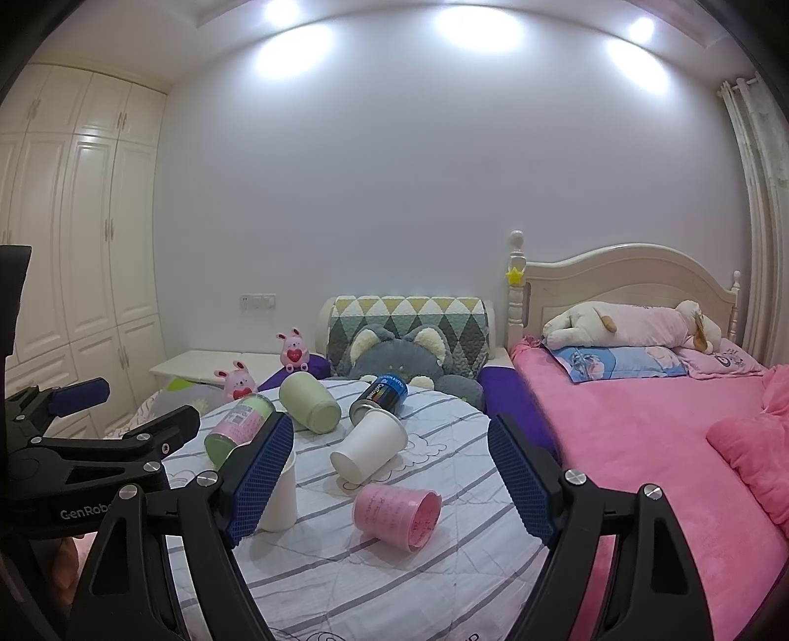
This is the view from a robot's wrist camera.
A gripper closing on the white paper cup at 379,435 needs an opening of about 0.058 m.
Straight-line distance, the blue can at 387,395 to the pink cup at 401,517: 0.247 m.
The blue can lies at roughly 0.467 m from the camera.
